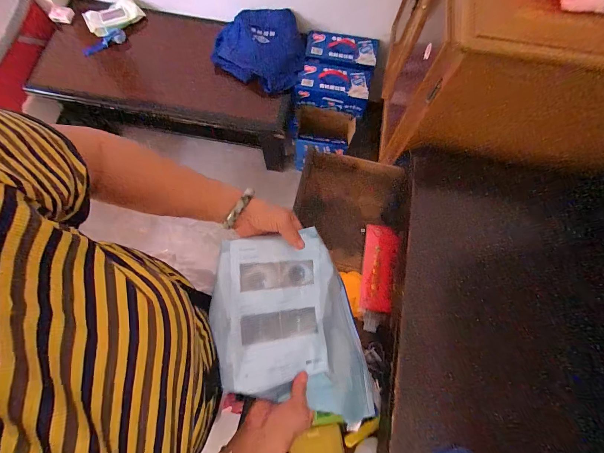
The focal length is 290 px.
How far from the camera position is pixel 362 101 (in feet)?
3.60

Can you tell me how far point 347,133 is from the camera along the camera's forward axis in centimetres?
123.0

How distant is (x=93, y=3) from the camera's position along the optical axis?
1.13m

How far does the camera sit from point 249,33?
1121 millimetres

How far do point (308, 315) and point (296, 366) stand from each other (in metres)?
0.08

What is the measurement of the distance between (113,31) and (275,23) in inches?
24.73

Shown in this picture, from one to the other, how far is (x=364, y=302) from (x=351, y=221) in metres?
0.18

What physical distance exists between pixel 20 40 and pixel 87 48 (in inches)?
9.94

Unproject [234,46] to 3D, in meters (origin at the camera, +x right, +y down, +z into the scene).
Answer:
(-0.262, -0.694, 1.108)

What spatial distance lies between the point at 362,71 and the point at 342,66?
82 millimetres

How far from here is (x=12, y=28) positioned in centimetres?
111.8

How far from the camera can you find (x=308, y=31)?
1.18 m

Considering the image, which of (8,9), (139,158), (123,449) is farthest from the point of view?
(8,9)

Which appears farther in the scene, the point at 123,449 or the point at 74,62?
the point at 74,62

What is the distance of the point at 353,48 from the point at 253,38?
1.292 feet

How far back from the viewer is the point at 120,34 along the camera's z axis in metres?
1.12

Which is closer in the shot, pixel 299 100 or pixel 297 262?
pixel 297 262

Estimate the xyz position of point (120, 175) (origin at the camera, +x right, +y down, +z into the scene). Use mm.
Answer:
(-227, -64, 359)

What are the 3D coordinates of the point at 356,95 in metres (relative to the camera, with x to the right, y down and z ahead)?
(0.204, -0.488, 1.072)

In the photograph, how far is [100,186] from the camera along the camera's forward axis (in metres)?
0.35

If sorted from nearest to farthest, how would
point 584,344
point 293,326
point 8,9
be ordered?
point 293,326 < point 584,344 < point 8,9

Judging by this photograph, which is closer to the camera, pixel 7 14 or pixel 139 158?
pixel 139 158

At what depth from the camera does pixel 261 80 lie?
113.7 cm
